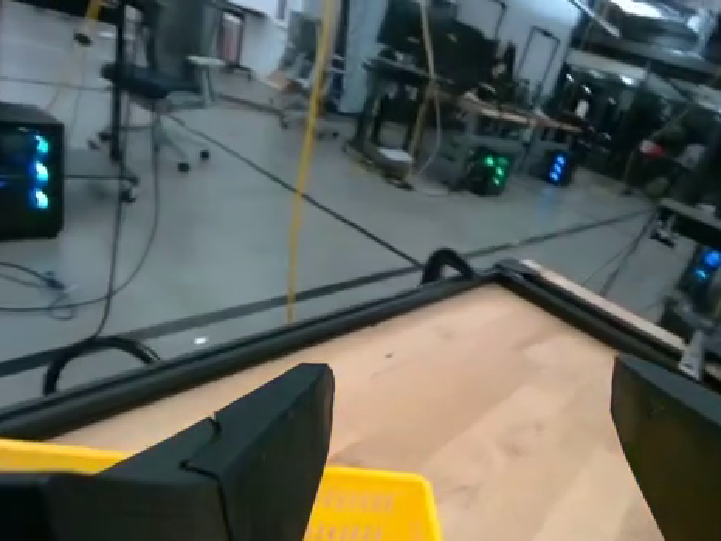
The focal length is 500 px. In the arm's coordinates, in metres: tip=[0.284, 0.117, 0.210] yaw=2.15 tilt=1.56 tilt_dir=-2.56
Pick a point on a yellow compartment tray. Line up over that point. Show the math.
Yellow compartment tray: at (366, 512)
Going straight down, the gripper lands: below the picture
Gap right in the picture: about 0.010 m
Gap up in the picture: about 0.129 m
Picture right, in the arm's axes = (cos(yaw), sin(yaw)) = (cos(2.15), sin(2.15)) = (-0.547, 0.837)
Picture up, in the arm's axes = (-sin(yaw), cos(yaw)) = (-0.837, -0.547)
Move = gap right * picture right + gap up * picture up = 0.010 * (-0.547, 0.837) + 0.129 * (-0.837, -0.547) = (-0.113, -0.062) m
Target = tip + move = (0.284, 0.117) + (-0.113, -0.062) = (0.171, 0.055) m
Length of the move = sqrt((-0.113)^2 + (-0.062)^2) = 0.129 m
Already lined up (within 0.02 m)? 0.129 >= 0.02, so no
